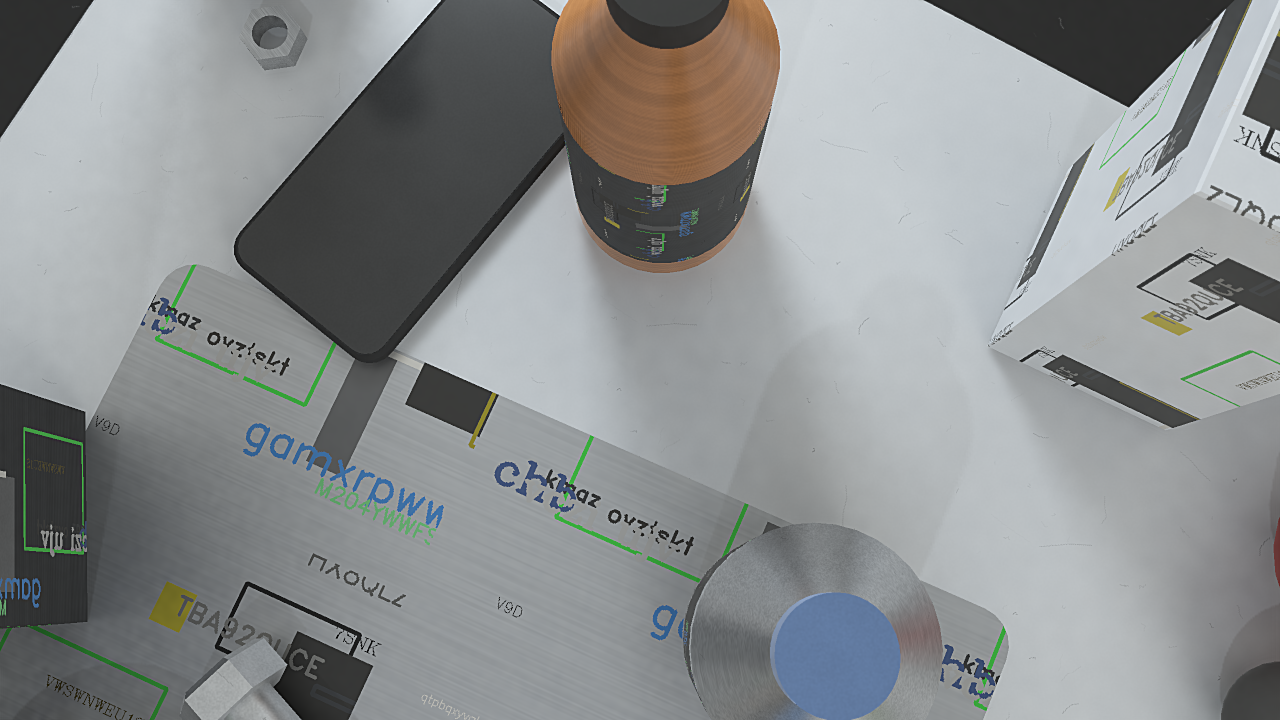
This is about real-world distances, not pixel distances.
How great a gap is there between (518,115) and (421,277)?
0.067 metres

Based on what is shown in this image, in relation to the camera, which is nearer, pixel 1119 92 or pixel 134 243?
pixel 134 243

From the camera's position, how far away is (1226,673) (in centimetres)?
45.8

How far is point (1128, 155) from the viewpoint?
389 millimetres

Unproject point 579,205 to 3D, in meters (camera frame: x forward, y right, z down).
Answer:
(0.463, -0.020, -0.052)

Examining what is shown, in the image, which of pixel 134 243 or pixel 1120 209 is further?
pixel 134 243

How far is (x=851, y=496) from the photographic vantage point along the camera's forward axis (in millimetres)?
469

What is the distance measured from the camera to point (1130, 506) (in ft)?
1.533

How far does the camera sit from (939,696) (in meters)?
0.457

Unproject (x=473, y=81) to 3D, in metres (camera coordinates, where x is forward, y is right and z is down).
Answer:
(0.486, -0.059, -0.099)

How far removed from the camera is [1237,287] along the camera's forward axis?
33.1cm

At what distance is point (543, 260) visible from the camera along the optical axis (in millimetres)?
484

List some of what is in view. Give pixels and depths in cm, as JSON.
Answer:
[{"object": "nut", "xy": [263, 24], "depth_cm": 49.4}, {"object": "bottle", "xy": [814, 636], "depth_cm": 32.7}]

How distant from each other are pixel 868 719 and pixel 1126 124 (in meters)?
0.198

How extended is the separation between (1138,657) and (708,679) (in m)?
0.179

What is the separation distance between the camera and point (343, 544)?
467mm

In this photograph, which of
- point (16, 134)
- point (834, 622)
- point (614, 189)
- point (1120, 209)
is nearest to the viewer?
point (834, 622)

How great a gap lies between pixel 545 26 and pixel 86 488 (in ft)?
0.745
